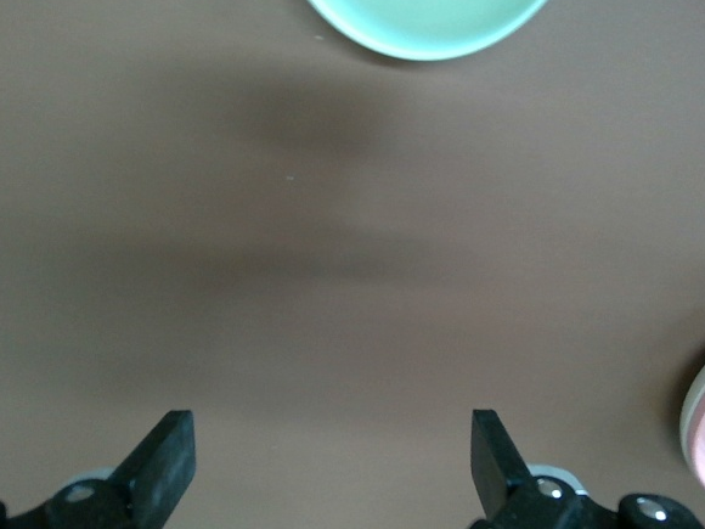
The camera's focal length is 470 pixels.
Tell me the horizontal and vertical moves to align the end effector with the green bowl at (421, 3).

right 4.1 cm; up 18.1 cm

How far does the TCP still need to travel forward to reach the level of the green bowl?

10.0 cm

